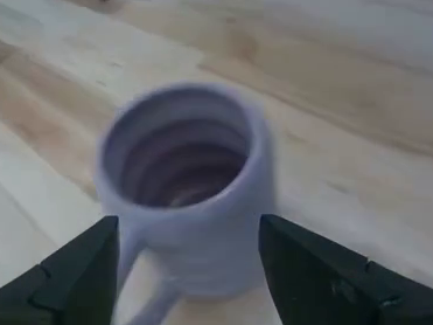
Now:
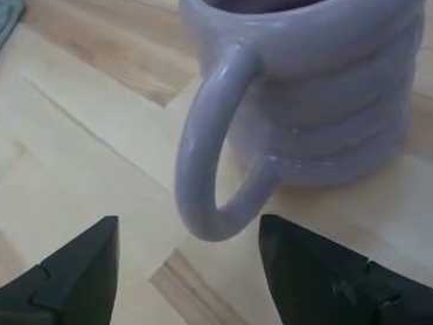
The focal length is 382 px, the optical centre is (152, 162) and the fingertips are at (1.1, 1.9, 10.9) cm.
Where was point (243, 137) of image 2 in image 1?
[147, 266]
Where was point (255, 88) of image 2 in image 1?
[148, 249]
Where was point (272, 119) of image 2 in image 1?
[164, 262]
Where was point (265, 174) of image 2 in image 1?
[169, 289]
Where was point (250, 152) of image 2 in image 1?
[154, 275]
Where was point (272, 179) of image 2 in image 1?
[175, 292]
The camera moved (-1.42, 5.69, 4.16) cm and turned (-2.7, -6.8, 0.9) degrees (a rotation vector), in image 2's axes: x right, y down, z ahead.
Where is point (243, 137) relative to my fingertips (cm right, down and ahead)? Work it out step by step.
In image 1: (147, 266)
Lens distortion: small
Without the rotation = (147, 266) rotated by (2.7, 6.8, -0.9) degrees = (194, 247)
Shift in y = 247 - 137 = 110 px
Pixels from centre = 247 - 162 = 85 px
Depth = (focal length * move down - pixels from centre * move ahead) / shift = (382 * 5.69 - 85 * 4.16) / 110 = (2173.58 - 353.6) / 110 = 1819.98 / 110 = 16.5 cm
Right of the camera = (x - centre x) * depth / focal length = (243 - 152) * 16.5 / 382 = 3.9 cm
Down from the camera = (y - centre y) * depth / focal length = (137 - 162) * 16.5 / 382 = -1.1 cm
Offset = (right, down, depth) - fingertips = (3.9, -1.1, 16.5) - (1.1, 1.9, 10.9) = (2.8, -3.0, 5.6) cm
Between the fingers? no
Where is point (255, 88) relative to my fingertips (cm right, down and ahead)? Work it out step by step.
In image 1: (148, 249)
Lens distortion: small
Without the rotation = (148, 249) rotated by (2.7, 6.8, -0.9) degrees = (195, 230)
Shift in y = 230 - 88 = 142 px
Pixels from centre = 230 - 162 = 68 px
Depth = (focal length * move down - pixels from centre * move ahead) / shift = (382 * 5.69 - 68 * 4.16) / 142 = (2173.58 - 282.88) / 142 = 1890.7 / 142 = 13.3 cm
Right of the camera = (x - centre x) * depth / focal length = (255 - 152) * 13.3 / 382 = 3.6 cm
Down from the camera = (y - centre y) * depth / focal length = (88 - 162) * 13.3 / 382 = -2.6 cm
Offset = (right, down, depth) - fingertips = (3.6, -2.6, 13.3) - (1.1, 1.9, 10.9) = (2.5, -4.5, 2.4) cm
Between the fingers? no
